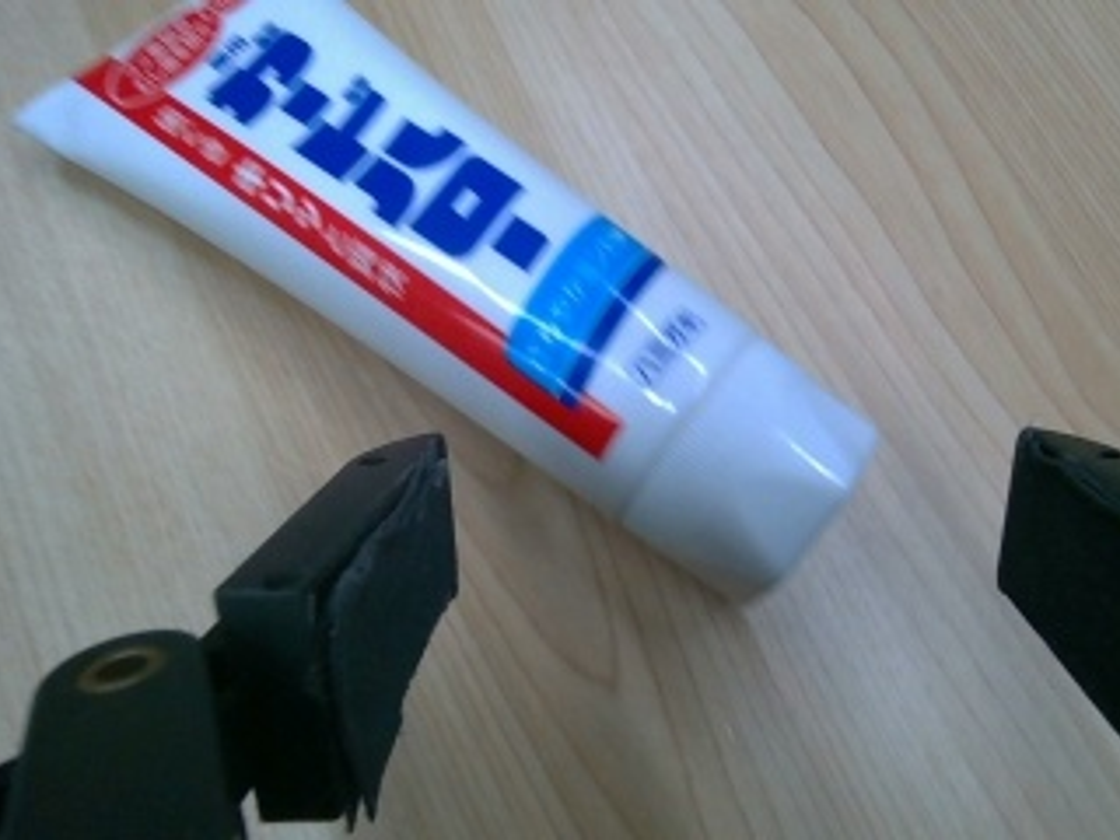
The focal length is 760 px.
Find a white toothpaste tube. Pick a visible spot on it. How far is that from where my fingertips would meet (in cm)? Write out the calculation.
Where the fingertips would meet: pixel (723, 478), depth ≈ 11.2 cm
White toothpaste tube: pixel (260, 117), depth ≈ 12.5 cm
Forward = object depth − fingertip depth = 12.5 − 11.2 = 1.3 cm
Right of the fingertips ≈ -7.5 cm
Down from the fingertips ≈ -5.9 cm
Total distance = √(forward² + right² + down²) = √(1.3² + (-7.5)² + (-5.9)²) = 9.6 cm
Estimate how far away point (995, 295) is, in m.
0.177
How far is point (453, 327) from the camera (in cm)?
11.6
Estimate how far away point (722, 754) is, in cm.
13.6
